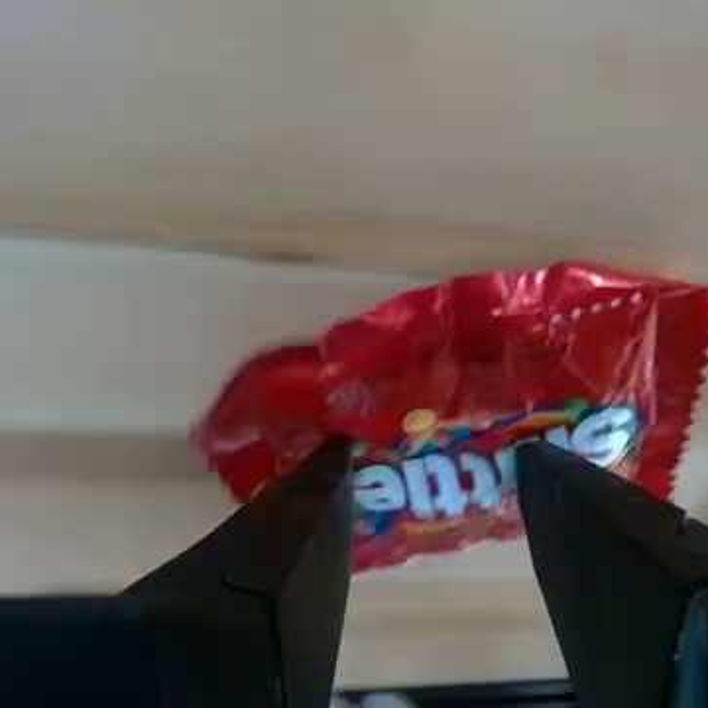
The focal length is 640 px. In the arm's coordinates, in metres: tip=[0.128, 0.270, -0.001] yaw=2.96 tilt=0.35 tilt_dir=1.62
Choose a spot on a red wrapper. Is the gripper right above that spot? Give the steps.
Red wrapper: pixel (504, 356)
Spot straight below the gripper: (444, 438)
Error right in the picture ≈ 0.009 m
Error up in the picture ≈ 0.017 m
Picture right, in the arm's axes = (cos(yaw), sin(yaw)) = (cos(2.96), sin(2.96)) = (-0.984, 0.181)
Picture up, in the arm's axes = (-sin(yaw), cos(yaw)) = (-0.181, -0.984)
Move = error right · picture right + error up · picture up = 0.009 · (-0.984, 0.181) + 0.017 · (-0.181, -0.984) = (-0.012, -0.015) m
Target = tip + move = (0.128, 0.270) + (-0.012, -0.015) = (0.116, 0.255) m
Distance to move = √((-0.012)² + (-0.015)²) = 0.019 m
Lined up (within 0.02 m)? 0.019 < 0.02, so yes
